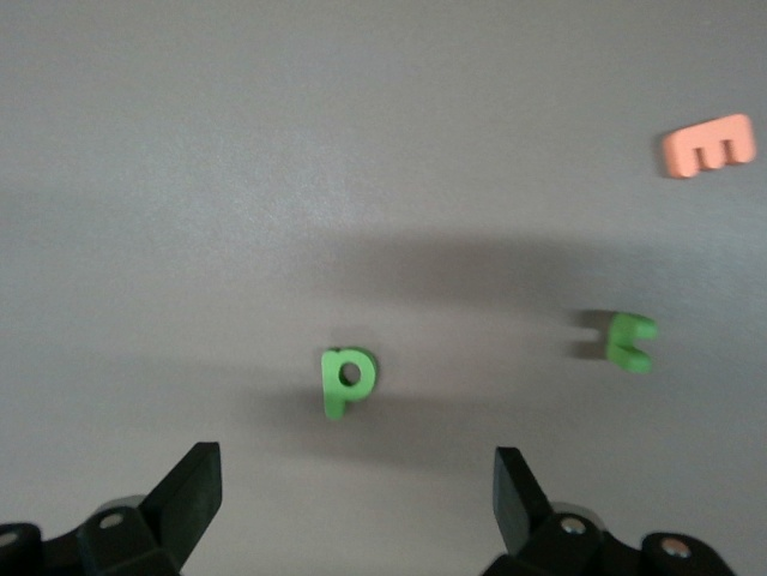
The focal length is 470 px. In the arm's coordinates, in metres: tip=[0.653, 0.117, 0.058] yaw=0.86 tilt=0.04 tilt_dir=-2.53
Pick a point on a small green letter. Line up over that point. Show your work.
Small green letter: at (339, 390)
Spot straight below the gripper: (371, 410)
Offset right in the image ≈ -0.014 m
Offset up in the image ≈ 0.012 m
Image right, in the arm's axes = (cos(yaw), sin(yaw)) = (cos(0.86), sin(0.86)) = (0.652, 0.758)
Image up, in the arm's axes = (-sin(yaw), cos(yaw)) = (-0.758, 0.652)
Move = offset right × image right + offset up × image up = -0.014 × (0.652, 0.758) + 0.012 × (-0.758, 0.652) = (-0.018, -0.003) m
New position = tip + move = (0.653, 0.117) + (-0.018, -0.003) = (0.635, 0.114) m
Distance to move = √((-0.018)² + (-0.003)²) = 0.018 m
Lined up to begin with (within 0.02 m)? 0.018 < 0.02, so yes
